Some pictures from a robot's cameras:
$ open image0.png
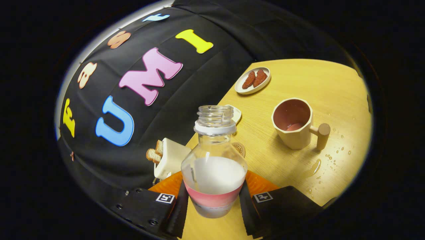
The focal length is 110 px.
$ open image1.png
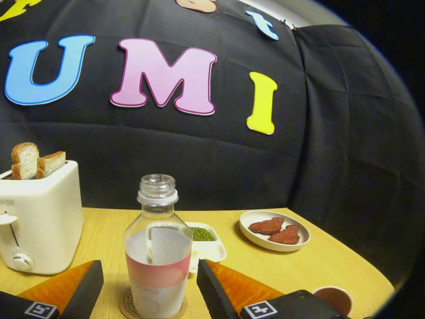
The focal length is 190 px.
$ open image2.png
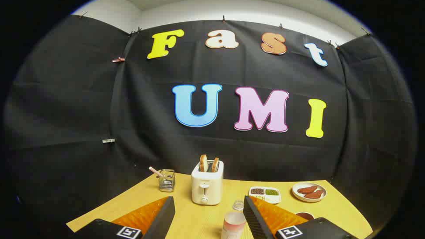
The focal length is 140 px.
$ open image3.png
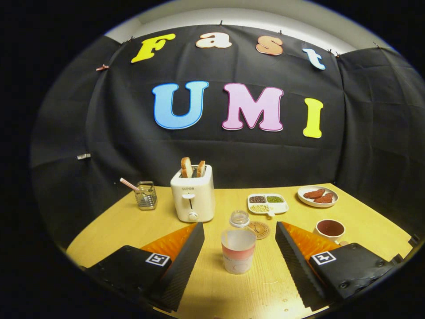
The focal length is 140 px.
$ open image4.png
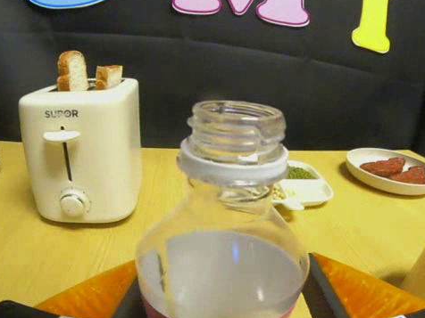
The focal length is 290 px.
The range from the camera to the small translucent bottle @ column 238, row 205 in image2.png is 27.0 cm.
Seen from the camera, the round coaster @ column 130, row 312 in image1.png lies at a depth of 13.9 cm.
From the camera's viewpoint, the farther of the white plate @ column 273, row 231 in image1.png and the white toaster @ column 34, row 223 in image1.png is the white plate.
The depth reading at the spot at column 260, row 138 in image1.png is 78.3 cm.
